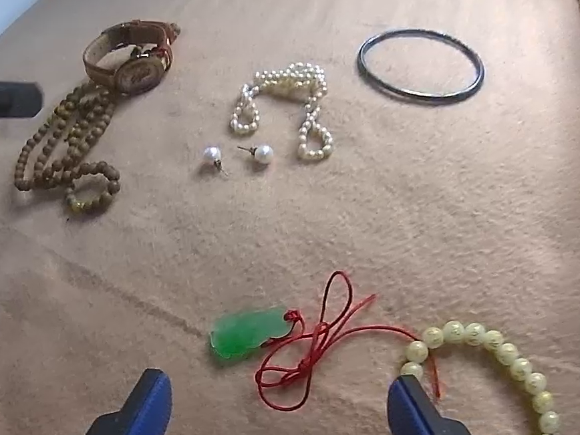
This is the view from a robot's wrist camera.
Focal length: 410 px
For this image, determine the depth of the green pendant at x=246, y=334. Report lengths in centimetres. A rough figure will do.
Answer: ~15 cm
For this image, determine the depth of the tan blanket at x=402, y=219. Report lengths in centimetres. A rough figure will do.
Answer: ~16 cm
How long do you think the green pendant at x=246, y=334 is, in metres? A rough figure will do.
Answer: ~0.03 m
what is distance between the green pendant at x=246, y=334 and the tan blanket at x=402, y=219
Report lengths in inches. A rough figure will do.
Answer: ~3 in
